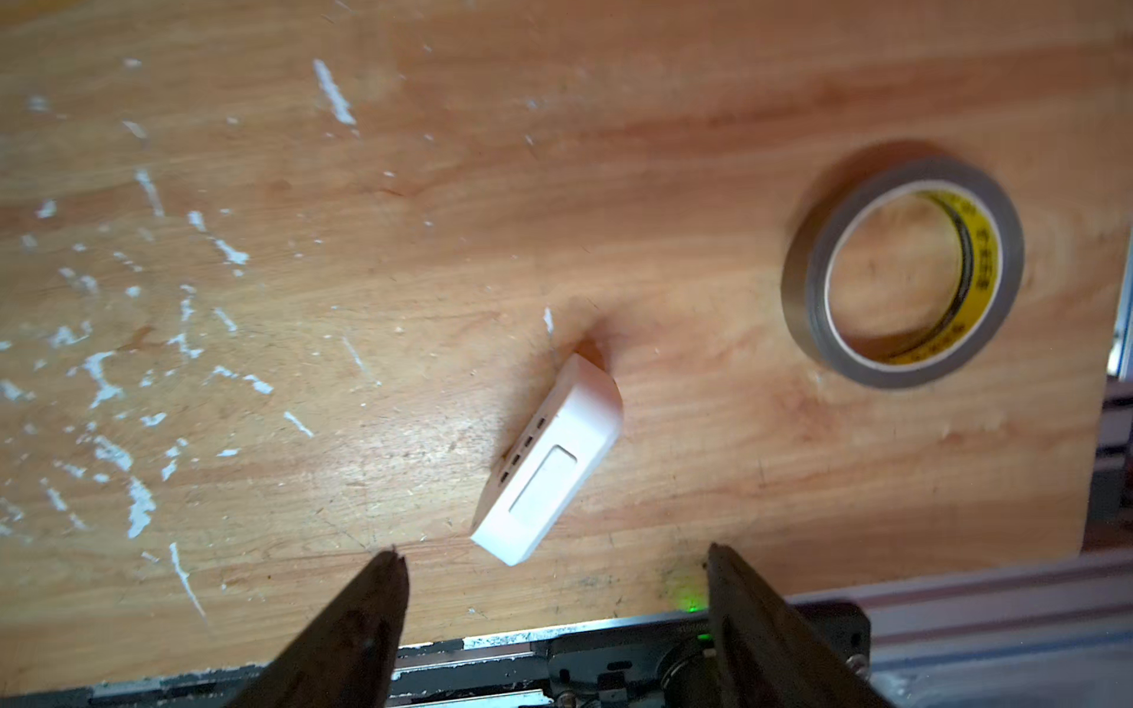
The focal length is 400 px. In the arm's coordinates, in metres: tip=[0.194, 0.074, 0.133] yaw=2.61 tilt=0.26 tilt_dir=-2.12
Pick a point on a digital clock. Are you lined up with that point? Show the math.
Digital clock: pixel (553, 452)
Where the gripper would land: (556, 438)
Gap right in the image ≈ -0.001 m
Gap up in the image ≈ -0.005 m
Image right, in the arm's axes = (cos(yaw), sin(yaw)) = (cos(2.61), sin(2.61)) = (-0.862, 0.507)
Image up, in the arm's axes = (-sin(yaw), cos(yaw)) = (-0.507, -0.862)
Move = gap right × image right + gap up × image up = -0.001 × (-0.862, 0.507) + (-0.005) × (-0.507, -0.862) = (0.003, 0.004) m
Target = tip + move = (0.194, 0.074) + (0.003, 0.004) = (0.197, 0.078) m
Length of the move = √(0.003² + 0.004²) = 0.005 m
Lined up (within 0.02 m)? 0.005 < 0.02, so yes
